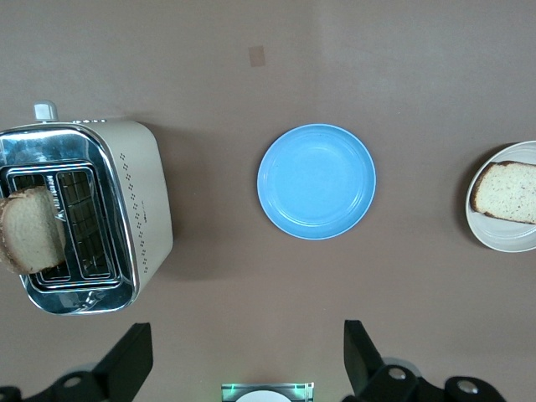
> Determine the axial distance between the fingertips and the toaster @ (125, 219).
23.9 centimeters
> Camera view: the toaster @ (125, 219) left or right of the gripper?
left
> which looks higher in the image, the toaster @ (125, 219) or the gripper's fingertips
the toaster @ (125, 219)
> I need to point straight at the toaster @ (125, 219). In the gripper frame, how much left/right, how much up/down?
17.1 centimeters to the left, 2.4 centimeters up
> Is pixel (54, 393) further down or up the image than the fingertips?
down
